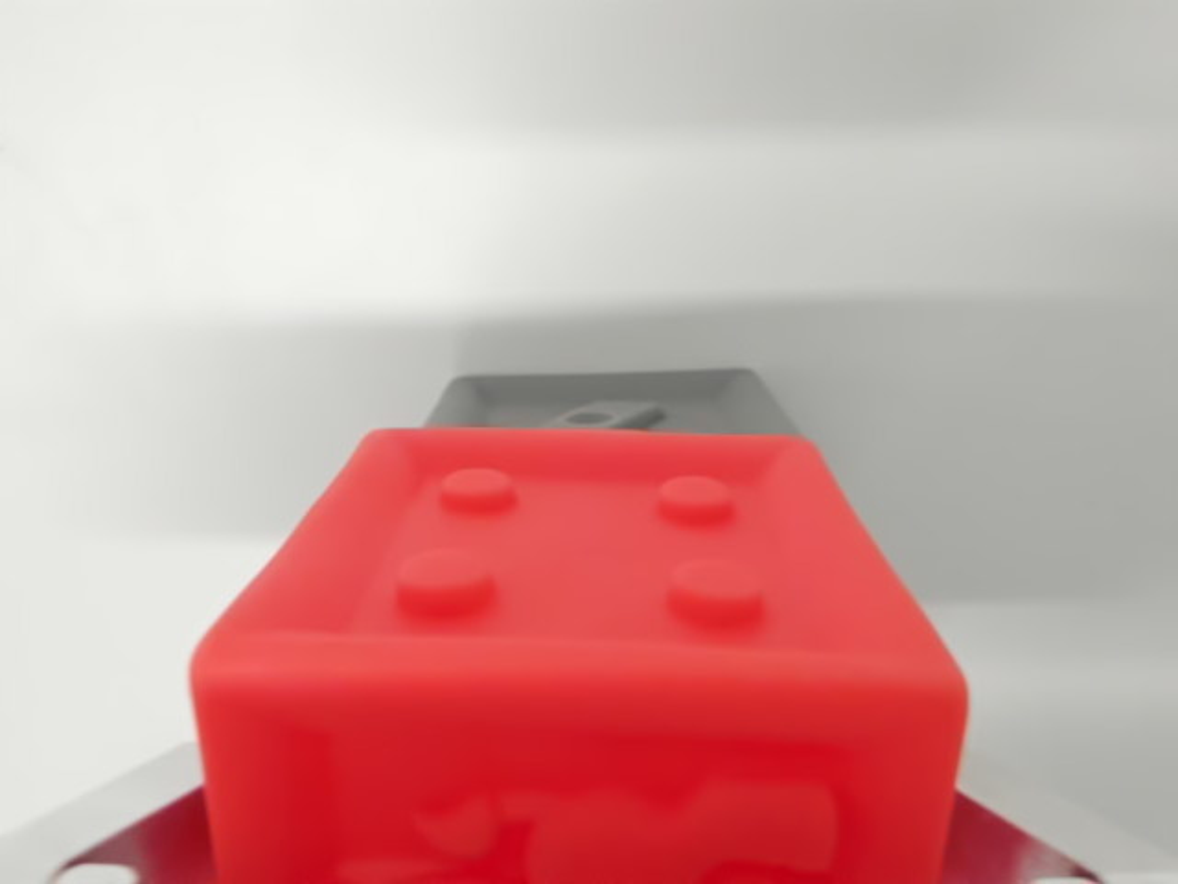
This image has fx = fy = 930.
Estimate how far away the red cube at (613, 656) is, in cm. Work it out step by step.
Real span ≈ 5.6 cm
Opposite edges: (196, 656), (948, 656)
Apparent span = 948 - 196 = 752 px
Distance from the camera = focal length * real span / apparent span = 930 * 5.6 / 752 = 6.9 cm
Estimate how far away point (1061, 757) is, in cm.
18.6
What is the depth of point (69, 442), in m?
0.170
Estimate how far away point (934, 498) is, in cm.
17.1
